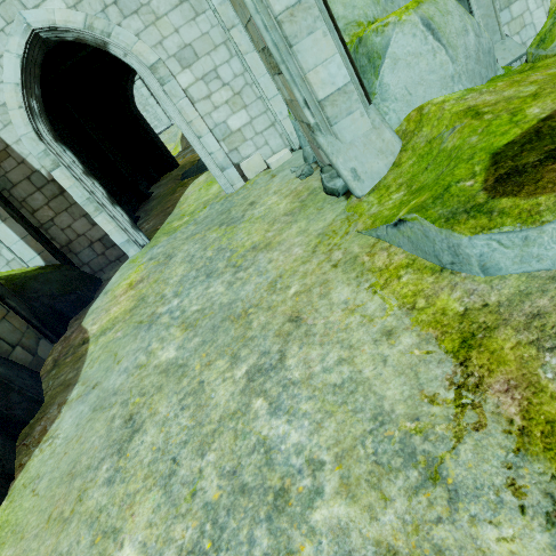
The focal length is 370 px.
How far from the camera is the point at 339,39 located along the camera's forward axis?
4.35 meters

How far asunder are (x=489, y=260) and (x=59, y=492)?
4412 mm

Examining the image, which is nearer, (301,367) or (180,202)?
(301,367)

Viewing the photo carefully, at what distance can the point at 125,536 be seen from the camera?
294 cm

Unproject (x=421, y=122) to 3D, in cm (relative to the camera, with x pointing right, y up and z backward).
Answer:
(187, 202, -453)

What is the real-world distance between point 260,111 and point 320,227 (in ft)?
15.8

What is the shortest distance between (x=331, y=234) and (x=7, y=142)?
24.9 feet

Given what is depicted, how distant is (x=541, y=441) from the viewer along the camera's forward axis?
189 cm

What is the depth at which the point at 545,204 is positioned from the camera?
2.41m

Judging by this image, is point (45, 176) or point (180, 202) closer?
point (45, 176)

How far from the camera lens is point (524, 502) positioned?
1767mm

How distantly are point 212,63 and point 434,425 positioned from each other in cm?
815

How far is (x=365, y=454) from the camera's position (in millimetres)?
2348

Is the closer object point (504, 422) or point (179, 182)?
point (504, 422)

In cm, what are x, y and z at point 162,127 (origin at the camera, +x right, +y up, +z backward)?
(-1314, 1733, -4062)

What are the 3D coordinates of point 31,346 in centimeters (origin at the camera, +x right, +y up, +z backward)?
(-449, -121, -691)

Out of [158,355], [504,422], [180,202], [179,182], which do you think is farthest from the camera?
[179,182]

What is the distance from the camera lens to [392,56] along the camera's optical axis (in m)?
4.82

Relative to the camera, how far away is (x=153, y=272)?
24.3 feet

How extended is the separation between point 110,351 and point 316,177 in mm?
4395

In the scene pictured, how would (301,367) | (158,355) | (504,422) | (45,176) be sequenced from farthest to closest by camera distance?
(45,176) > (158,355) > (301,367) > (504,422)

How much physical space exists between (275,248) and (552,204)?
11.1 ft

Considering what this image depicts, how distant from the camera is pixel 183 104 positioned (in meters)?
7.90
